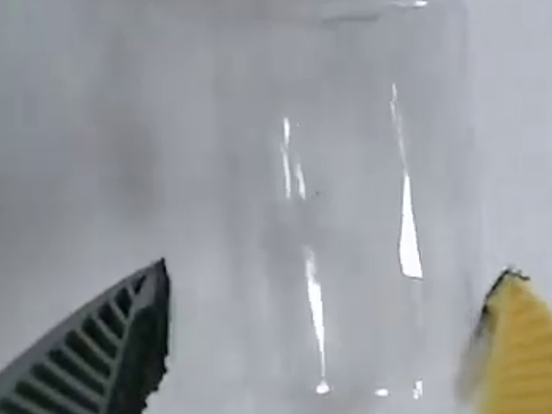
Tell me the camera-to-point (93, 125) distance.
~14.7 cm.

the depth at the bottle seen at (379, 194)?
~15.7 cm.

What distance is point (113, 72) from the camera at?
~14.6 cm.

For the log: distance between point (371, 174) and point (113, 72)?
~6.0 cm.

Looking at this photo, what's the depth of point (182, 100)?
~14.8 cm.

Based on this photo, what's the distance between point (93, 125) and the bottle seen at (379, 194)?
~6.4 cm.

